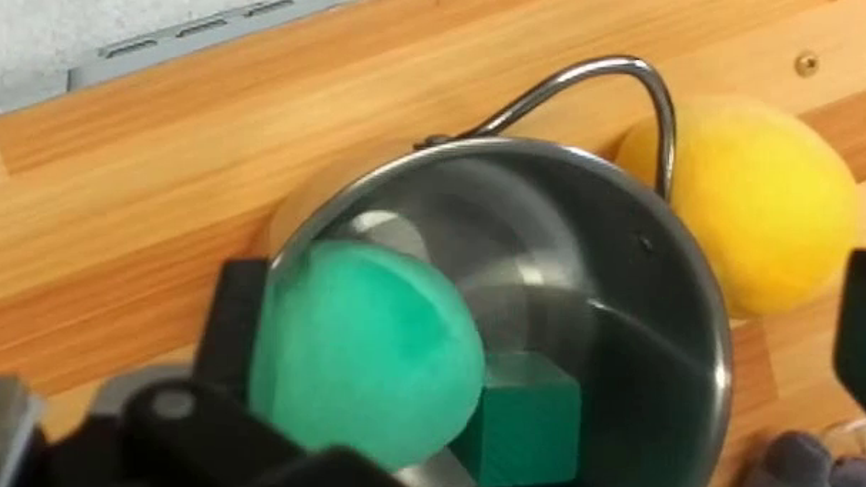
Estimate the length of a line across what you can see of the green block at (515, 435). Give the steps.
Real size ~ 3.6 cm
Edge pixels: (515, 352), (515, 486)
Apparent size = 486 - 352 = 134 px
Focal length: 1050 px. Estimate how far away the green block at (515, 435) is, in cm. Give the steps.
Depth = focal length * real size / apparent size = 1050 * 3.6 / 134 = 28.2 cm
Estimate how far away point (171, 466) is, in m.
0.11
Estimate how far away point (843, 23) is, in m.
0.33
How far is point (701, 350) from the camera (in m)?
0.26
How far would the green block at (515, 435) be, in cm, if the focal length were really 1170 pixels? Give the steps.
Depth = focal length * real size / apparent size = 1170 * 3.6 / 134 = 31.4 cm
